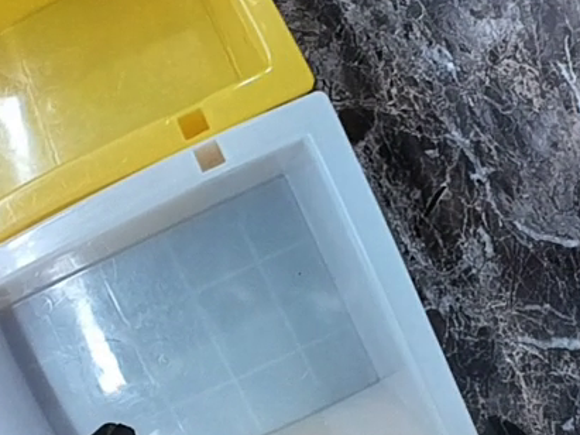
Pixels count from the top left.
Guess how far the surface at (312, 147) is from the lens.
approximately 0.126 m
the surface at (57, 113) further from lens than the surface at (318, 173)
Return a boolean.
true
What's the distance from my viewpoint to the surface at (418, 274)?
approximately 0.207 m
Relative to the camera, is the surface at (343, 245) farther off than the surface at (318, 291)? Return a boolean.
false
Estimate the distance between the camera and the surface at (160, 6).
approximately 0.199 m
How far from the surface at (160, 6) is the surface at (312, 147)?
approximately 0.125 m
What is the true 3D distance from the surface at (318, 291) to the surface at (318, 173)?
approximately 0.087 m
